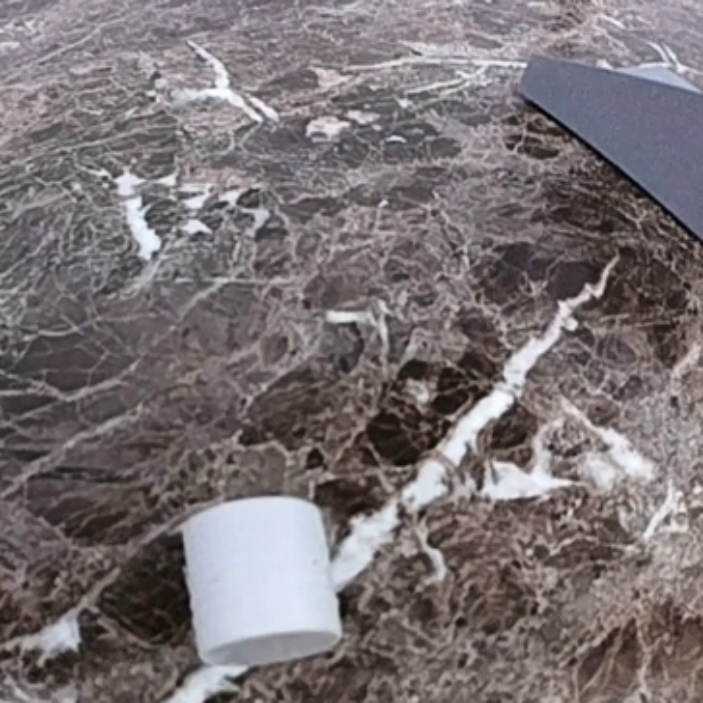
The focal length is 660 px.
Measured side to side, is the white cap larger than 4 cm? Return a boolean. false
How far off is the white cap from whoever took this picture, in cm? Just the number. 9.8
